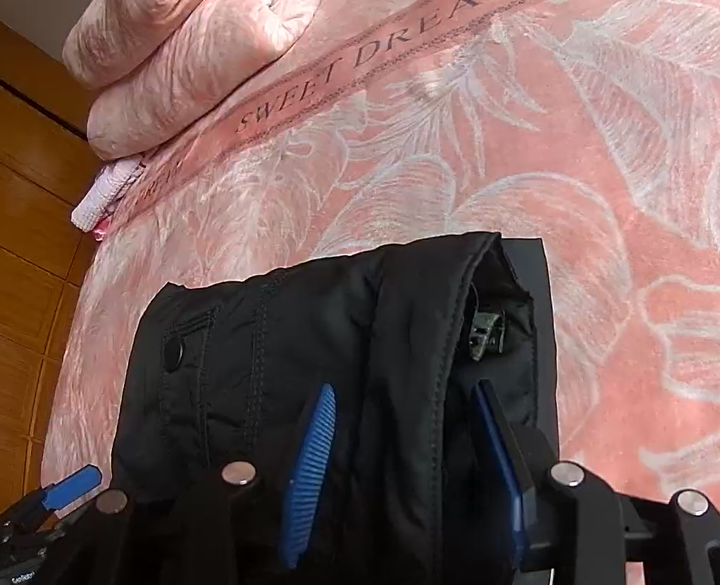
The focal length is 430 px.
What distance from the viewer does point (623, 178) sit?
0.603ft

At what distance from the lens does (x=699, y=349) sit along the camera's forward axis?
5.29 inches

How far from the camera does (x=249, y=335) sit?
174 mm

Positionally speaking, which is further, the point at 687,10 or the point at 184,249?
the point at 184,249

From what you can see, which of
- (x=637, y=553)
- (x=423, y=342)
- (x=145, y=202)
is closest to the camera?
(x=637, y=553)

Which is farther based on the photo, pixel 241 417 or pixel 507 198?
pixel 507 198

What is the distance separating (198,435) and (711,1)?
16.06 inches

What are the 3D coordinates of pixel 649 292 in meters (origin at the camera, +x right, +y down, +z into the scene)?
(0.125, 0.000, 0.157)

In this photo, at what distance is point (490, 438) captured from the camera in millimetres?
91

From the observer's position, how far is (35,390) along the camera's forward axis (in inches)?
60.04

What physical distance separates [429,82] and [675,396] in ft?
0.954

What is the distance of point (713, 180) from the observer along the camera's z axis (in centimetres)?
14.8

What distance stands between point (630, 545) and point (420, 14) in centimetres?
47.1

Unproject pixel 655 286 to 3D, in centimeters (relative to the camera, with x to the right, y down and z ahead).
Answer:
(12.8, -0.2, 15.6)

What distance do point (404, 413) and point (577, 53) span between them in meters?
0.264

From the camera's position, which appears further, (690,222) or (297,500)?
(690,222)

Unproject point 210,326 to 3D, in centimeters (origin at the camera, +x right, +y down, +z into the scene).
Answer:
(-7.1, 1.6, 19.6)

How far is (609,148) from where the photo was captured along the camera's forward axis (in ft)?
0.640

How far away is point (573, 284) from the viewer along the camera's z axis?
18.5 cm

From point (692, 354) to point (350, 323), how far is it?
0.453 feet

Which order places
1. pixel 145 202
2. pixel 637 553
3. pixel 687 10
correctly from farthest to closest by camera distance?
pixel 145 202
pixel 687 10
pixel 637 553

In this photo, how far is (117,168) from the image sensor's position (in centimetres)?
89.0

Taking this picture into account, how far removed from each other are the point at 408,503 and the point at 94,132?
105.4 cm
